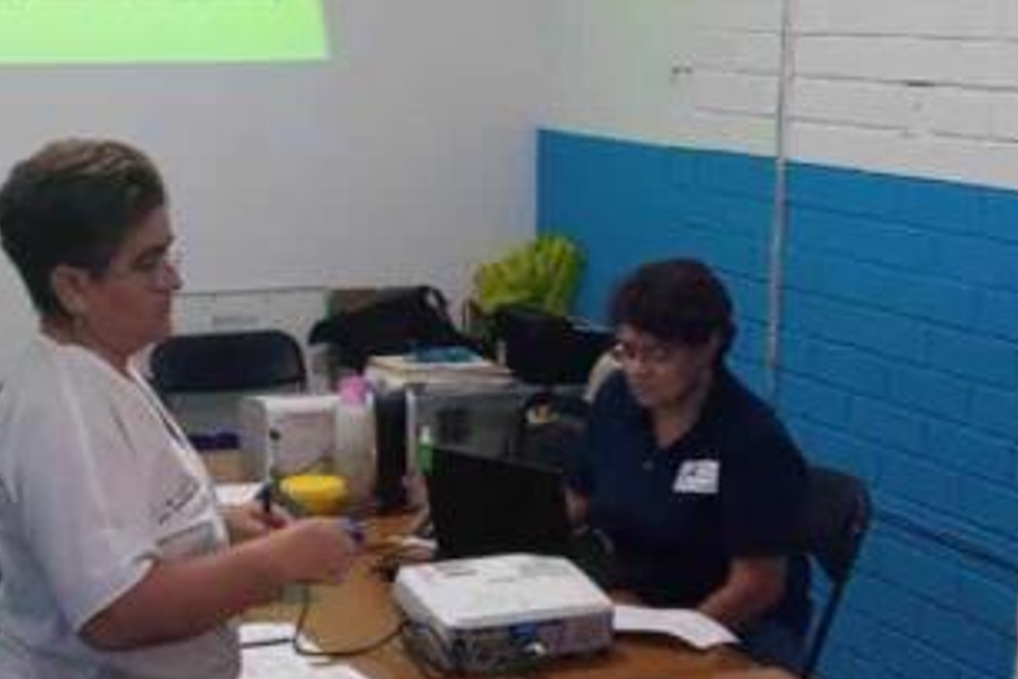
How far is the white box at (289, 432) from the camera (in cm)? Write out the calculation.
Edges: (241, 436), (337, 436)
Real span ≈ 18.4 cm
Span in the image = 337 − 241 = 96 px
Focal length ≈ 1990 px
Distance = focal length × real span ÷ span in the image = 1990 × 18.4 ÷ 96 = 381.4 cm
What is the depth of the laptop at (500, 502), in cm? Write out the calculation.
Edges: (427, 502), (568, 502)
Real span ≈ 23.5 cm
Span in the image = 568 − 427 = 141 px
Distance = focal length × real span ÷ span in the image = 1990 × 23.5 ÷ 141 = 331.7 cm
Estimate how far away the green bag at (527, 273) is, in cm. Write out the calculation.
Edges: (473, 273), (583, 273)
Real span ≈ 31.6 cm
Span in the image = 583 − 473 = 110 px
Distance = focal length × real span ÷ span in the image = 1990 × 31.6 ÷ 110 = 571.7 cm
